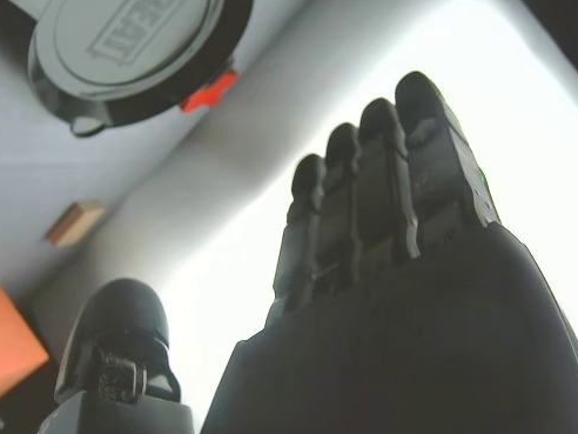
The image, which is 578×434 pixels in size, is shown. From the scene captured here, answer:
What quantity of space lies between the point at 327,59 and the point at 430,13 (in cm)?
11.2

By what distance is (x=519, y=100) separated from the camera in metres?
0.387

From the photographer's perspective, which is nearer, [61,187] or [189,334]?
[61,187]

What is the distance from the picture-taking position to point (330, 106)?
433 mm

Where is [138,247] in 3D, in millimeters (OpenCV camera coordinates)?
(-195, 40, 512)

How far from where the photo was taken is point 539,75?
0.377 metres

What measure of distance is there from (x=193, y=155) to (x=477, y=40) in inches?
13.15

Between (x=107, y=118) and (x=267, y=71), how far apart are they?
20.6 centimetres

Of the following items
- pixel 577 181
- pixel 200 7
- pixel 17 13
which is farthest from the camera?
pixel 577 181

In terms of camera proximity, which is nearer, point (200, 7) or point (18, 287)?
point (200, 7)

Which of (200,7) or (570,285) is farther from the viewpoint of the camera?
(570,285)

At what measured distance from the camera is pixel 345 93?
42.7cm

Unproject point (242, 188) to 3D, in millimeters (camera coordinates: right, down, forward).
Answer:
(-56, -34, 472)

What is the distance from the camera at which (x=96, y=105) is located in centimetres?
28.2

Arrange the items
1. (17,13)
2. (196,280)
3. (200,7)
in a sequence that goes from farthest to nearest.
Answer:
(196,280)
(200,7)
(17,13)

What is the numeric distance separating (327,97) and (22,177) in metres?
0.295

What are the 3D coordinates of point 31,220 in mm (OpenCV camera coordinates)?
(-248, 4, 385)

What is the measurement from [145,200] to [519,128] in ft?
1.436

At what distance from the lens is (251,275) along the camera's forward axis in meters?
0.487

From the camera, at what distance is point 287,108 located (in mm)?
443

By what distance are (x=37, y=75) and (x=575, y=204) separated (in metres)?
0.471

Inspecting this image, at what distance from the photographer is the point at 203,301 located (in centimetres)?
50.7

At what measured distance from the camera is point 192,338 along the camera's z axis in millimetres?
516
